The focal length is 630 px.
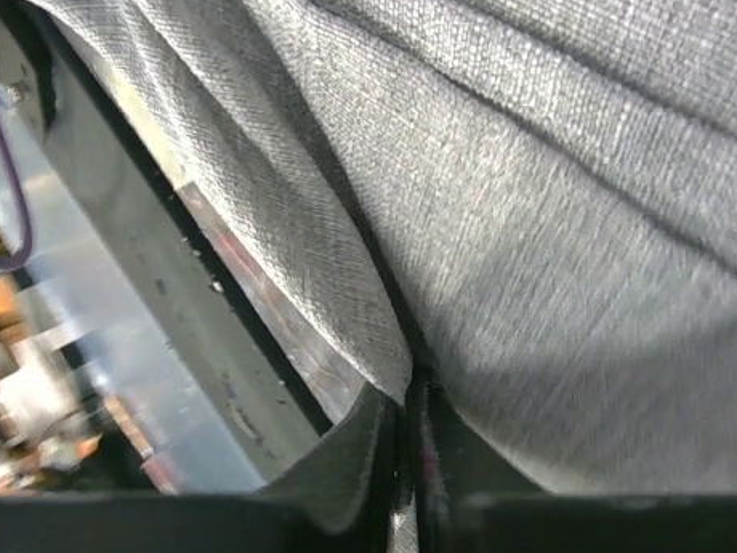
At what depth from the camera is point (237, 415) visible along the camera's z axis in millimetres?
322

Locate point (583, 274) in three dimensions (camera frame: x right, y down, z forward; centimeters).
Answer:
(3.5, 0.0, 10.0)

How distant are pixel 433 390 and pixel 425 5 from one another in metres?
0.070

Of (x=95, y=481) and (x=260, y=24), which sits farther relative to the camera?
(x=95, y=481)

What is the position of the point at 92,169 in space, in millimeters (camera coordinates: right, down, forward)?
(-137, -53, 322)

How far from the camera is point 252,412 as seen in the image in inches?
11.97

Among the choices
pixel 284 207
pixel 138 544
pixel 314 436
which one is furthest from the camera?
pixel 314 436

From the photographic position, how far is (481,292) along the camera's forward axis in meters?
0.116

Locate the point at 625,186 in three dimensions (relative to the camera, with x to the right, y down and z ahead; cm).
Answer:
(3.8, -1.3, 9.0)

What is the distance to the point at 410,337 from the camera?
139 mm

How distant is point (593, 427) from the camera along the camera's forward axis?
0.111 metres

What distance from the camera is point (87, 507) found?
35mm

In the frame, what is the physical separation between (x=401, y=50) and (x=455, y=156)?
20 millimetres

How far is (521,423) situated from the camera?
124 millimetres

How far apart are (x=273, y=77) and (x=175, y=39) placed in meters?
0.020

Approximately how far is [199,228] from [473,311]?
17.0 centimetres

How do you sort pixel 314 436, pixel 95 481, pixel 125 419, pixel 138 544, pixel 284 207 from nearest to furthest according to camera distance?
pixel 138 544 < pixel 284 207 < pixel 314 436 < pixel 125 419 < pixel 95 481

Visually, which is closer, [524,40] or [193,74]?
[524,40]

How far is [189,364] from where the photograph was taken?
1.148 feet

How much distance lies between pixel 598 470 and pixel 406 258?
55 millimetres

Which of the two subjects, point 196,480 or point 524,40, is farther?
point 196,480

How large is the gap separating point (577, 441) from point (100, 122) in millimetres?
248

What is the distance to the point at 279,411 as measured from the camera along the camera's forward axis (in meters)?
0.278
